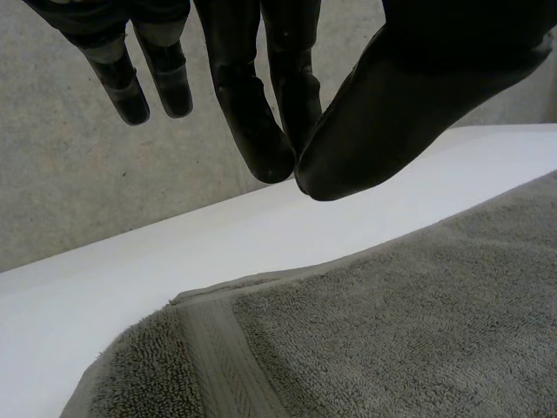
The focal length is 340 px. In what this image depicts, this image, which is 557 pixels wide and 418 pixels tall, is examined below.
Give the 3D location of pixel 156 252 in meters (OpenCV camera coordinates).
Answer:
(-0.174, 0.058, 0.482)

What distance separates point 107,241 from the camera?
58.6cm

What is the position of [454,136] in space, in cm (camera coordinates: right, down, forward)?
(43.8, -18.9, 84.9)

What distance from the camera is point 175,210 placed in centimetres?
64.8

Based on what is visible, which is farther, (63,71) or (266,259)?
(63,71)

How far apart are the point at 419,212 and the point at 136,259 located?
38.1 cm

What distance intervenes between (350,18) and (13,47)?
0.619 m

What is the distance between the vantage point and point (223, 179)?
679 millimetres

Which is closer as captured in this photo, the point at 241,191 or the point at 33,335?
the point at 33,335

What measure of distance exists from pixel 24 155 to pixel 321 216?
18.46 inches

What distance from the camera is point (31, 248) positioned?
0.556 metres

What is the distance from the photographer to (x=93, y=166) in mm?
573

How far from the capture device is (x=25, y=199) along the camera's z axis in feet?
1.771

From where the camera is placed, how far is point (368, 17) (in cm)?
75.5

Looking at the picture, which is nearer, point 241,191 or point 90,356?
point 90,356

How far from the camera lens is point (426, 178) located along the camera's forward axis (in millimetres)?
555

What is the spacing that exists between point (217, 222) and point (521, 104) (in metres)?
1.052
